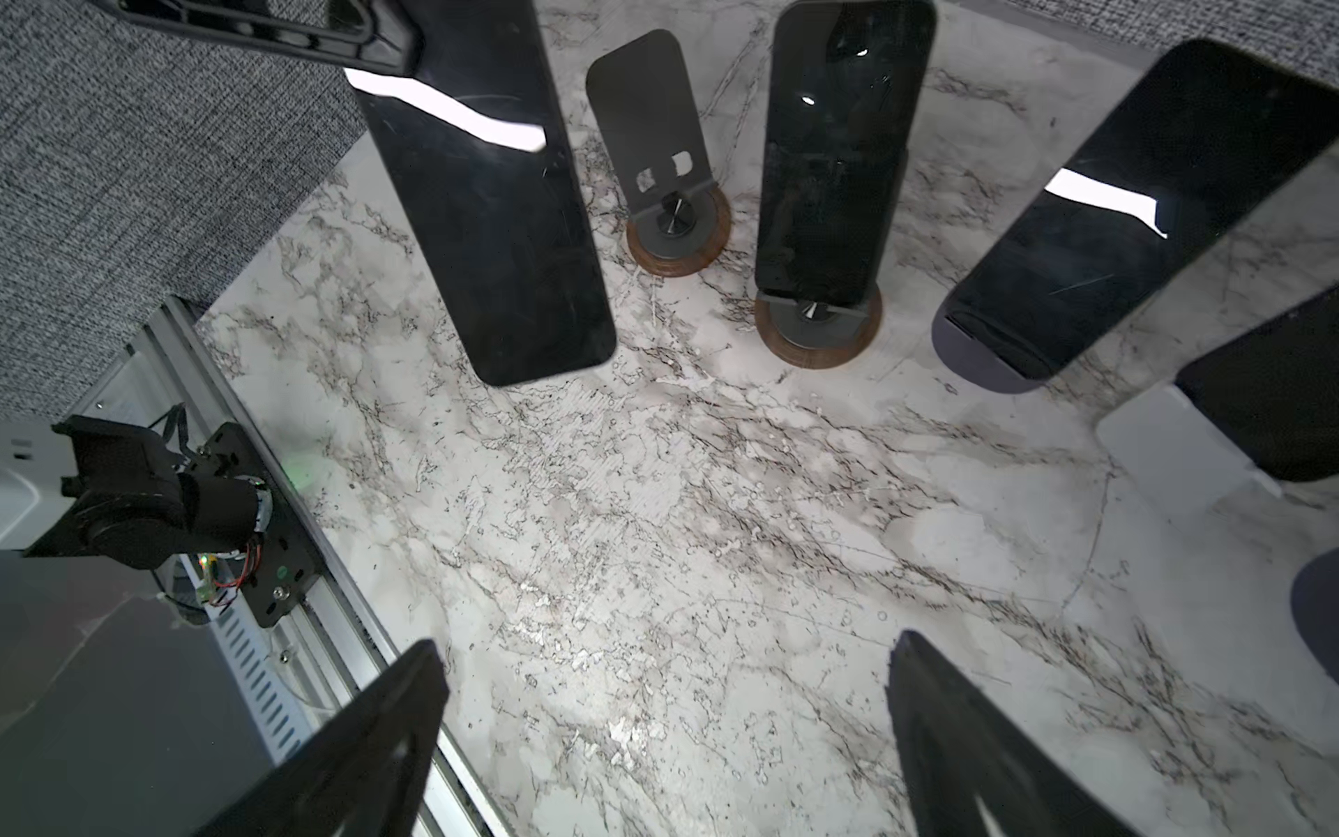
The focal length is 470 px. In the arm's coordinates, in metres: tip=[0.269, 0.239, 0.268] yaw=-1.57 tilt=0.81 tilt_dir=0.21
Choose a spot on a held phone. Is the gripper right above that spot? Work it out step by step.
Held phone: at (499, 217)
Where the gripper would land: (724, 594)
Error right in the picture: about -0.069 m
Error up in the picture: about 0.145 m
Picture right, in the arm's axes = (cos(yaw), sin(yaw)) = (cos(-1.57), sin(-1.57)) = (0.001, -1.000)
Picture up, in the arm's axes = (-sin(yaw), cos(yaw)) = (1.000, 0.001)
Move = error right * picture right + error up * picture up = -0.069 * (0.001, -1.000) + 0.145 * (1.000, 0.001) = (0.145, 0.069) m
New position = tip + move = (0.269, 0.239) + (0.145, 0.069) = (0.414, 0.308) m
Distance to move = sqrt(0.145^2 + 0.069^2) = 0.161 m
Lined up (within 0.02 m)? 0.161 >= 0.02, so no
